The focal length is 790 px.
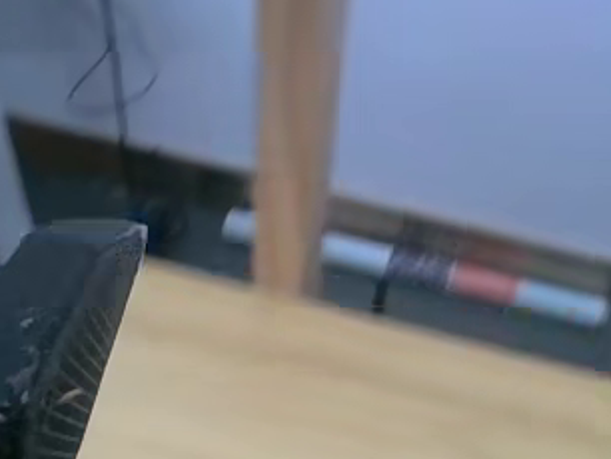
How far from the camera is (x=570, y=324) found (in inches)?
49.82

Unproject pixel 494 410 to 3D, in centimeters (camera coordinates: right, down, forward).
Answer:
(7.0, 6.7, 28.6)

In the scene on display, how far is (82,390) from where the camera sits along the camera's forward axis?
0.258ft

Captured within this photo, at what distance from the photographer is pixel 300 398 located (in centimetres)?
31.1

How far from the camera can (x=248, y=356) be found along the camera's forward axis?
0.335 m

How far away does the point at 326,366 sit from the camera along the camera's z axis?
1.051 feet

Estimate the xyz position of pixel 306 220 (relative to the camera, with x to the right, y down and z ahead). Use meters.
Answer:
(0.001, -0.003, 0.301)

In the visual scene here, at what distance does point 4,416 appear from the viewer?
0.064 metres

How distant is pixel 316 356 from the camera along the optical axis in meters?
0.326

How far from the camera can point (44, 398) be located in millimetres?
67

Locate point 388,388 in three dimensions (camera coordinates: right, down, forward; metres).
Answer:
(0.033, 0.063, 0.304)

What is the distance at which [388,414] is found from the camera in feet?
0.969
